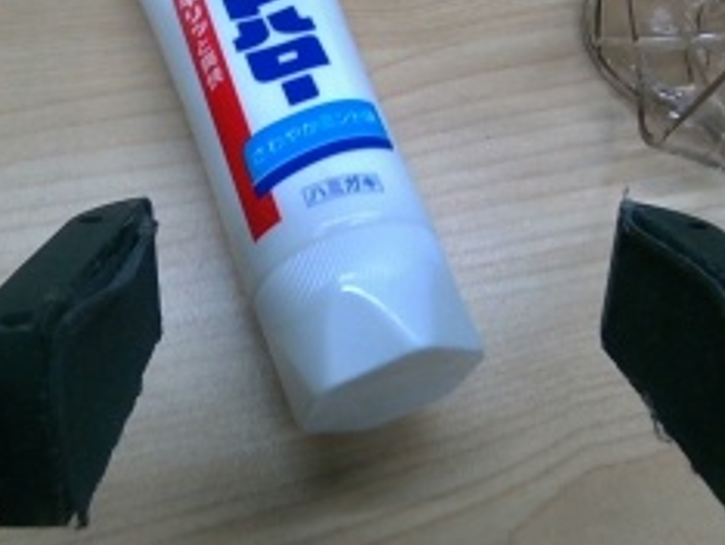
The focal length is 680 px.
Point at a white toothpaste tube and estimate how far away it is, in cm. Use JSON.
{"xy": [370, 335], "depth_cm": 11.2}
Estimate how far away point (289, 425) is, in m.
0.142
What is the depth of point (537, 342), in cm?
15.3
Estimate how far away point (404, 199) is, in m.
0.128
